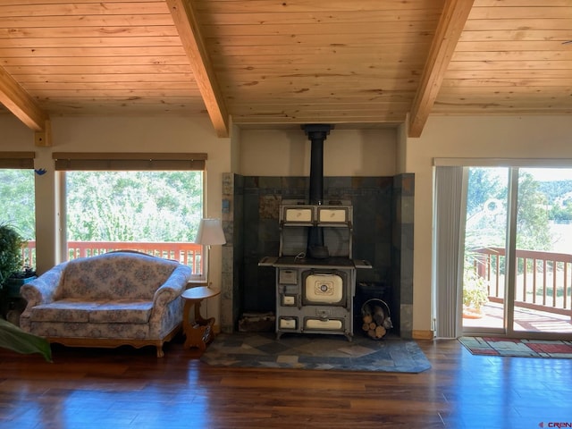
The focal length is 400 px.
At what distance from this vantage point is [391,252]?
4551 millimetres

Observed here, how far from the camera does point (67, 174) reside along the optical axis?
447 cm

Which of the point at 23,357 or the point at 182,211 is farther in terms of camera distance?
the point at 182,211

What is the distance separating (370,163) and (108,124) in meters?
2.90

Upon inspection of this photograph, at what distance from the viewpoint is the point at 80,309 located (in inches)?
142

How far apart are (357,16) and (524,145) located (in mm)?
2243

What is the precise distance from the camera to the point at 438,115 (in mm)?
4035

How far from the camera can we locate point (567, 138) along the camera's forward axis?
3.98 metres

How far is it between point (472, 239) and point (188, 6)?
134 inches

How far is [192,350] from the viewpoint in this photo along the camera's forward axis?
375cm

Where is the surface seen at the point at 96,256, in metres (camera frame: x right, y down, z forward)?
(-1.99, 0.44, 4.23)

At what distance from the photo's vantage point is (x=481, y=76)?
354 cm

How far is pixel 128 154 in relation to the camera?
13.9ft

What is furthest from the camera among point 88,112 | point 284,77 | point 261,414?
point 88,112

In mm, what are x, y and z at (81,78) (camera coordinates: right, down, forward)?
(-1912, -1276, 3760)

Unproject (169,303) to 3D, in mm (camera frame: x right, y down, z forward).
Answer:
(-1081, 824, 3721)

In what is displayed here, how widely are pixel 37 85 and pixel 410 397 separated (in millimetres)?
4298

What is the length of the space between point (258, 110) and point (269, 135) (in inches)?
23.5

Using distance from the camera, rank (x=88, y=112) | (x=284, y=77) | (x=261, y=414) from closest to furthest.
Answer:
1. (x=261, y=414)
2. (x=284, y=77)
3. (x=88, y=112)

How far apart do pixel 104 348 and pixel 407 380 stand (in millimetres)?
2730

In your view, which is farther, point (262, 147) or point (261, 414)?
point (262, 147)

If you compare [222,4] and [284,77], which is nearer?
[222,4]

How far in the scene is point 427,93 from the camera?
11.3 ft
